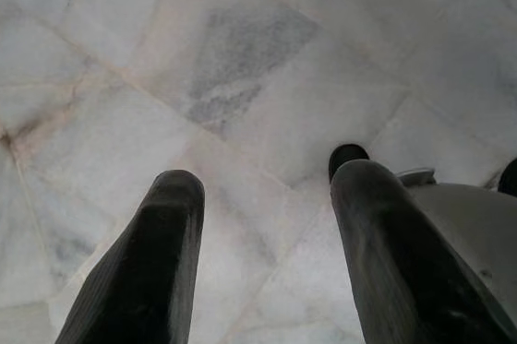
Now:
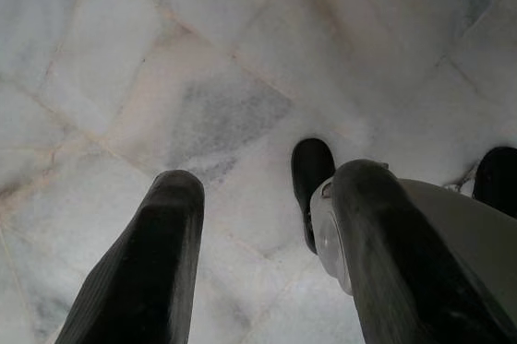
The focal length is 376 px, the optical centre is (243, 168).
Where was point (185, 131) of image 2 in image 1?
[208, 59]
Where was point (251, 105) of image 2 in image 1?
[276, 30]
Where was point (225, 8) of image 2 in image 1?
out of view
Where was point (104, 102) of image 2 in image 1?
[126, 33]
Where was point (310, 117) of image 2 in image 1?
[336, 40]
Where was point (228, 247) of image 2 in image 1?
[253, 179]
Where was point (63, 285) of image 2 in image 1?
[83, 224]
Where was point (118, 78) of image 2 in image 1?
[140, 8]
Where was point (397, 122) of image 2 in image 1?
[426, 42]
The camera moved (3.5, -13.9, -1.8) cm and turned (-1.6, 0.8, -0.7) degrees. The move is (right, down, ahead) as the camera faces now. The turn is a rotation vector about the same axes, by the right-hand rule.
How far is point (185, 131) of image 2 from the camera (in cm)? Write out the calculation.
In image 1: (208, 59)
Lens distortion: small
Without the rotation = (208, 59) rotated by (1.6, -0.8, 0.7) degrees = (204, 47)
Shift in y = 47 − 131 = -84 px
Pixels from centre = 47 − 168 = -121 px
Depth = (focal length × move down − pixels from centre × move ahead) ÷ shift = (376 × (-13.9) − (-121) × (-1.8)) ÷ (-84) = (-5226.4 − 217.8) ÷ (-84) = -5444.2 ÷ (-84) = 64.8 cm
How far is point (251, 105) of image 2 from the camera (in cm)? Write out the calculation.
In image 1: (276, 30)
Lens distortion: small
Without the rotation = (276, 30) rotated by (1.6, -0.8, 0.7) degrees = (273, 19)
Shift in y = 19 − 105 = -86 px
Pixels from centre = 19 − 168 = -149 px
Depth = (focal length × move down − pixels from centre × move ahead) ÷ shift = (376 × (-13.9) − (-149) × (-1.8)) ÷ (-86) = (-5226.4 − 268.2) ÷ (-86) = -5494.6 ÷ (-86) = 63.9 cm
